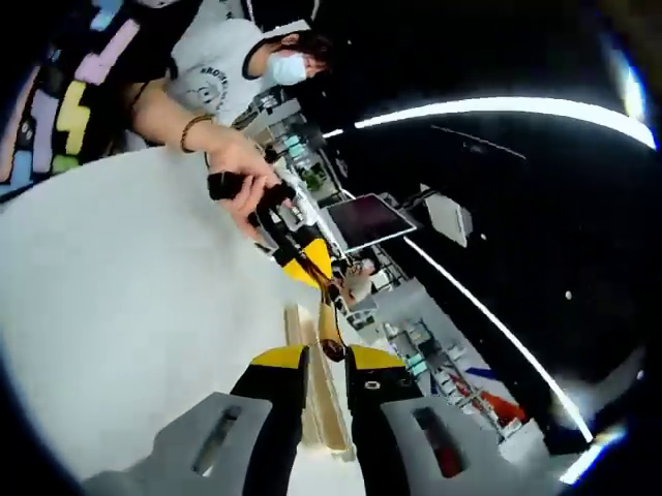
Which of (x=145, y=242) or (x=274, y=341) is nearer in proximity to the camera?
(x=145, y=242)

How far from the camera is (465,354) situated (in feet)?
13.119

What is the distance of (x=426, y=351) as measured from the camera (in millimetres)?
3276

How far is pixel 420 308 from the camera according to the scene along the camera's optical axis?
5374mm

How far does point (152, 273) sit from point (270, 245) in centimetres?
15.0

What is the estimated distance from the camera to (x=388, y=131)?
3671 millimetres

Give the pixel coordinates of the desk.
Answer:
(125,300)

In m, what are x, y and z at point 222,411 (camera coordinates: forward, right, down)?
(0.050, -0.034, 0.054)

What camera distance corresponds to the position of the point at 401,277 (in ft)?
19.695

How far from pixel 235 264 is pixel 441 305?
602.4cm

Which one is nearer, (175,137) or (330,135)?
(175,137)

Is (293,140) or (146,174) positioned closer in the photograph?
(146,174)

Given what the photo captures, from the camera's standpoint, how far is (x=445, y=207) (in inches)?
114.86

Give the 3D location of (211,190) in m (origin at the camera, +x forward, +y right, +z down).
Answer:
(0.222, -0.134, -0.066)

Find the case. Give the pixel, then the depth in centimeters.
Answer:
[314, 398], 23.2 centimeters

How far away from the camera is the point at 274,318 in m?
0.291

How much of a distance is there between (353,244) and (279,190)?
41.2 cm

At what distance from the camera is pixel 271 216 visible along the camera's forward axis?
25.4cm

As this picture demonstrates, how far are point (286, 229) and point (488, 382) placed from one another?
18.152 feet
